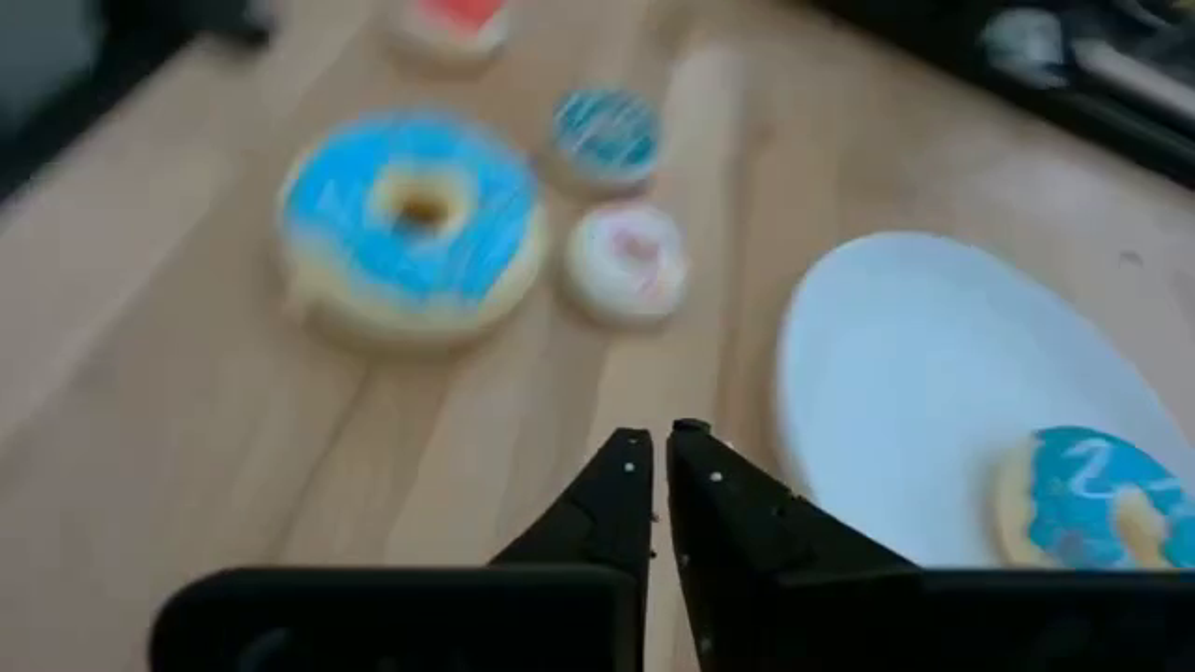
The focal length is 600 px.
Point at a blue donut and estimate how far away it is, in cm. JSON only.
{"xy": [417, 142], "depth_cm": 21.5}
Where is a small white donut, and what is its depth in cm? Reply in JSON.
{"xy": [624, 254], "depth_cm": 23.5}
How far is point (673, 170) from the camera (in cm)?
29.2
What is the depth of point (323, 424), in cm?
17.9
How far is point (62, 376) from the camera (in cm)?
16.5
